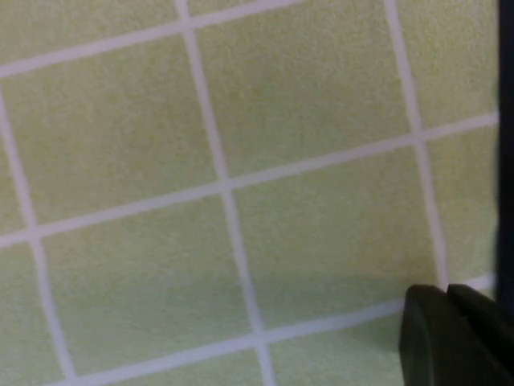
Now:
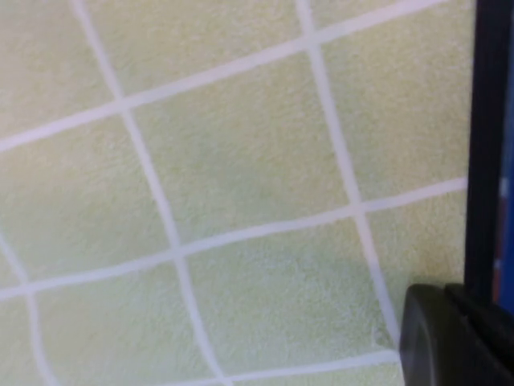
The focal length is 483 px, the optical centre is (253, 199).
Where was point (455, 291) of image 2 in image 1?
on the gripper
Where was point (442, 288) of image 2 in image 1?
on the gripper
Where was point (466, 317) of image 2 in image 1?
on the gripper
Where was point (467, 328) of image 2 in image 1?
on the gripper
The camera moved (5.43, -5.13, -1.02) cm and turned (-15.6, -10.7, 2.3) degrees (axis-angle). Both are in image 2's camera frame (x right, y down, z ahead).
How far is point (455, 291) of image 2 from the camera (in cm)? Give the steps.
Match in image 1: it moves with the camera, so can't triangulate
Estimated depth ≈ 10.6 cm
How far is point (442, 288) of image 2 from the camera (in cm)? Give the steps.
Match in image 1: it moves with the camera, so can't triangulate
Estimated depth ≈ 11.2 cm
